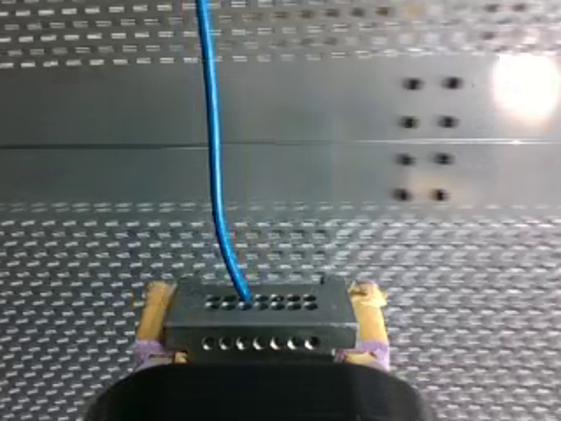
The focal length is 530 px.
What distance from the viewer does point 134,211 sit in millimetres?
471

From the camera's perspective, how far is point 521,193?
1.469 feet

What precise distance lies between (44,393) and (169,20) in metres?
0.385

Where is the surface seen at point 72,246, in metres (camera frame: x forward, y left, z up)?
(0.483, 0.193, -0.033)

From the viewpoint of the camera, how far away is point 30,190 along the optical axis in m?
0.471

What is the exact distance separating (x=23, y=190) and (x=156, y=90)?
15.6cm

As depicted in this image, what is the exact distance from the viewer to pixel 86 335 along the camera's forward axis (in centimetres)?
50.7

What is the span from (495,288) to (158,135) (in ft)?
1.056

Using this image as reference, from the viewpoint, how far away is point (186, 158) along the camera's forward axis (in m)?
0.456

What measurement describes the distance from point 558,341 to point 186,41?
0.415m

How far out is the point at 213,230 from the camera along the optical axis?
472 millimetres

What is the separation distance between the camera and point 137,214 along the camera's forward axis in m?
0.472

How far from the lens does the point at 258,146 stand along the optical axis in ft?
1.475

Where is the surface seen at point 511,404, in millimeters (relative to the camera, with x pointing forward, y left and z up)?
(501, -215, -181)

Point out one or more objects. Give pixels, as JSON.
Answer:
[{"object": "connector", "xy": [262, 318]}]
